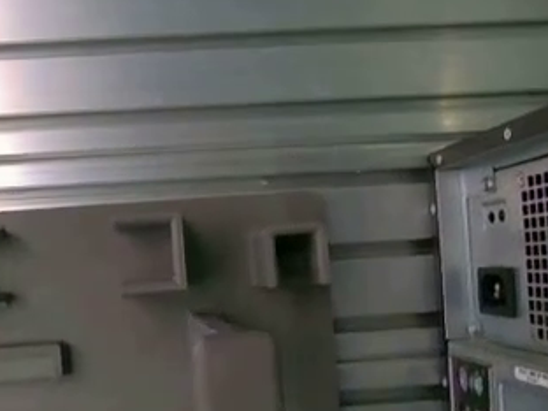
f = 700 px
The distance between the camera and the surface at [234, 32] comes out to fifteen inches.
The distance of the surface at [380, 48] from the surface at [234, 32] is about three inches.
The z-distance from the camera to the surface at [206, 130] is fifteen inches.
